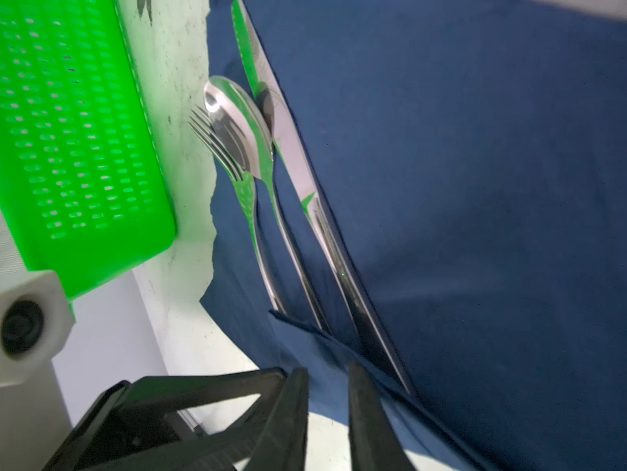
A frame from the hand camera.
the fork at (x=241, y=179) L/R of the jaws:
left
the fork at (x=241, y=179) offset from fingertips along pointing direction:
0.080 m
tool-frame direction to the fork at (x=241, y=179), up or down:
up
